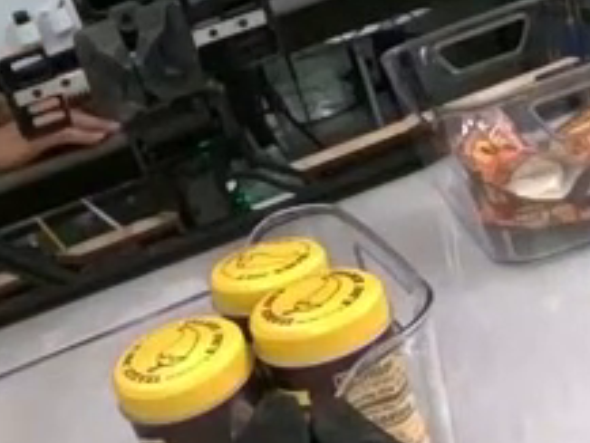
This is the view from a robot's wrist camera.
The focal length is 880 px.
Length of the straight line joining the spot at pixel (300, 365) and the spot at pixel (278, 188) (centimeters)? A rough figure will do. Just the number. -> 51
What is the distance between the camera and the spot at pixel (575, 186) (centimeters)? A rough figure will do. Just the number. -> 54
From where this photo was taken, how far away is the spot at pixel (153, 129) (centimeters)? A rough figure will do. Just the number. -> 73
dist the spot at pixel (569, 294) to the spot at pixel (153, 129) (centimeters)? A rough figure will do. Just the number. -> 37
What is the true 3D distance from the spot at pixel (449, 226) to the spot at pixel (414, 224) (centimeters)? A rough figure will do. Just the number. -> 4
